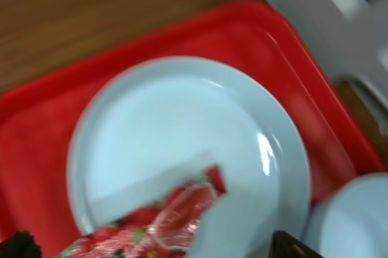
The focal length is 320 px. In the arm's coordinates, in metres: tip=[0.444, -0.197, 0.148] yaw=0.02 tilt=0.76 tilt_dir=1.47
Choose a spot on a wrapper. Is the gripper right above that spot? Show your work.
Wrapper: at (144, 236)
Spot straight below the gripper: (130, 236)
Gap right in the image ≈ 0.010 m
Gap up in the image ≈ 0.001 m
Image right, in the arm's axes = (cos(yaw), sin(yaw)) = (cos(0.02), sin(0.02)) = (1.000, 0.020)
Image up, in the arm's axes = (-sin(yaw), cos(yaw)) = (-0.020, 1.000)
Move = gap right × image right + gap up × image up = 0.010 × (1.000, 0.020) + 0.001 × (-0.020, 1.000) = (0.010, 0.001) m
New position = tip + move = (0.444, -0.197) + (0.010, 0.001) = (0.454, -0.196) m
Distance to move = √(0.010² + 0.001²) = 0.010 m
Lined up (within 0.02 m)? 0.010 < 0.02, so yes
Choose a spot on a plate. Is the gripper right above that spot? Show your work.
Plate: at (173, 133)
Spot straight below the gripper: (130, 236)
Gap right in the image ≈ 0.035 m
Gap up in the image ≈ 0.082 m
Image right, in the arm's axes = (cos(yaw), sin(yaw)) = (cos(0.02), sin(0.02)) = (1.000, 0.020)
Image up, in the arm's axes = (-sin(yaw), cos(yaw)) = (-0.020, 1.000)
Move = gap right × image right + gap up × image up = 0.035 × (1.000, 0.020) + 0.082 × (-0.020, 1.000) = (0.033, 0.083) m
New position = tip + move = (0.444, -0.197) + (0.033, 0.083) = (0.477, -0.114) m
Distance to move = √(0.033² + 0.083²) = 0.089 m
Lined up (within 0.02 m)? 0.089 ≥ 0.02, so no
